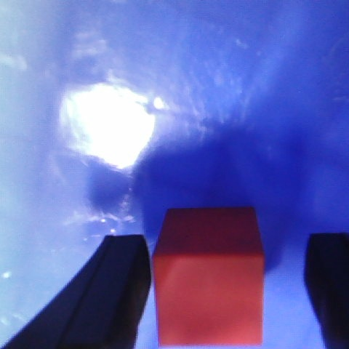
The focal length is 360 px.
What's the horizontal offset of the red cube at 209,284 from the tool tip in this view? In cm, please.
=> It comes to 0.4cm left.
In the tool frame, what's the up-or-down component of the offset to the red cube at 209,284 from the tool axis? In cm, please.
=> Estimate: 0.8cm down.
